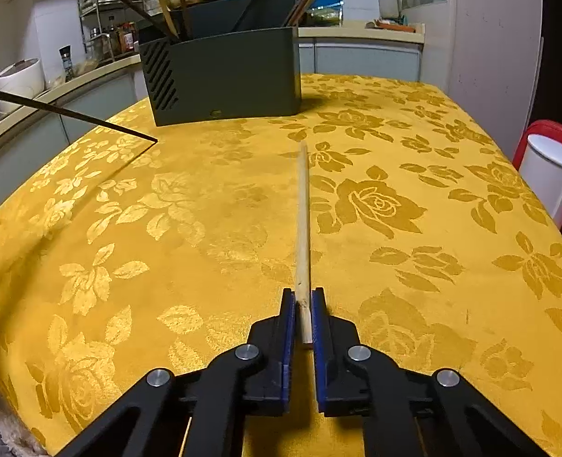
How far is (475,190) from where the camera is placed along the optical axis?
0.612 feet

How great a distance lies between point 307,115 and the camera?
326mm

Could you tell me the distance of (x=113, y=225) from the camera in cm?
19.2

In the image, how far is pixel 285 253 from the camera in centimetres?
15.6

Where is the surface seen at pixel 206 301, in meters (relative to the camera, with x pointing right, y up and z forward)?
(-0.037, -0.036, 0.136)

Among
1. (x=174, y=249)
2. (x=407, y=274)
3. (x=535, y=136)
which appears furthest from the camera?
(x=535, y=136)

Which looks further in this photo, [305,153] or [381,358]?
[305,153]

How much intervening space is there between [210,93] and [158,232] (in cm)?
22.6

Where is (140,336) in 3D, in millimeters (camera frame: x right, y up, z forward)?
(-70, -53, 121)

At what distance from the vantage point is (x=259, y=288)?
139mm

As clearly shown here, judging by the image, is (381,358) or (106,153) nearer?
(381,358)

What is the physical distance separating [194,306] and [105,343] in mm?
54

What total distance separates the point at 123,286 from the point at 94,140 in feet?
1.20

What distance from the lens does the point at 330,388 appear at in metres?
0.07

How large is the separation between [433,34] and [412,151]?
2.426ft

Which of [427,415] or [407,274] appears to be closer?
[427,415]

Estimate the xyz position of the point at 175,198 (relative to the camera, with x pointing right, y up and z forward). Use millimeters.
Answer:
(-82, 23, 210)

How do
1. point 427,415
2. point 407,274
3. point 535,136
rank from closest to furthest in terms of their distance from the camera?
point 427,415 → point 407,274 → point 535,136

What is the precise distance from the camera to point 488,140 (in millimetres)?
261

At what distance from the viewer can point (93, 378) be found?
101mm

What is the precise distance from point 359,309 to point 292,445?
6.8 centimetres

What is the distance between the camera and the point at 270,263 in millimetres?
151
